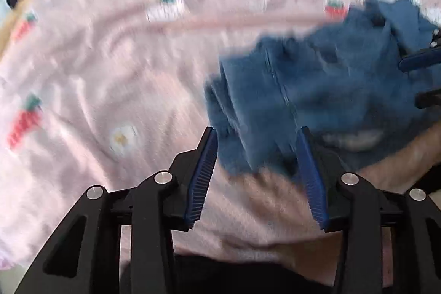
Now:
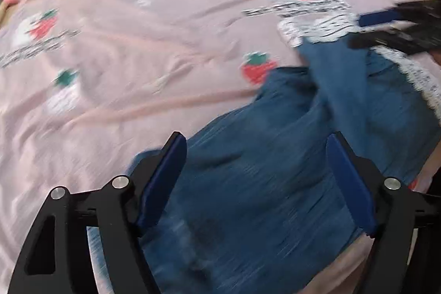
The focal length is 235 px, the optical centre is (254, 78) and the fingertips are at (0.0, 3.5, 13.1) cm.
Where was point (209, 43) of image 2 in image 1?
out of view
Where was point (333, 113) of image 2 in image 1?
[397, 32]
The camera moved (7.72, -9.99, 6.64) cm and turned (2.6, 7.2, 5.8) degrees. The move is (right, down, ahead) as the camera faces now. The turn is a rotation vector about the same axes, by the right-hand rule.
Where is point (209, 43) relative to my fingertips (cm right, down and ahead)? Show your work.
Same point in image 1: out of view, so can't triangulate
Estimated depth ≈ 35.6 cm
Right of the camera ≈ -7.1 cm
Down from the camera ≈ -5.5 cm
From the fingertips = (right, down, depth) - fingertips = (-7.1, -5.5, 35.6) - (0.0, 3.5, 13.1) = (-7.1, -9.0, 22.5) cm
If I closed now, would that point be between the fingertips? no
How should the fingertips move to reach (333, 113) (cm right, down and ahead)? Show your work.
Same point in image 1: (397, 32)
Lens distortion: too large to triangulate
Estimated depth ≈ 24.9 cm
Right of the camera ≈ 8.7 cm
Down from the camera ≈ 3.9 cm
From the fingertips = (right, down, depth) - fingertips = (8.7, 3.9, 24.9) - (0.0, 3.5, 13.1) = (8.7, 0.4, 11.8) cm
If I closed now, would that point be between the fingertips? no
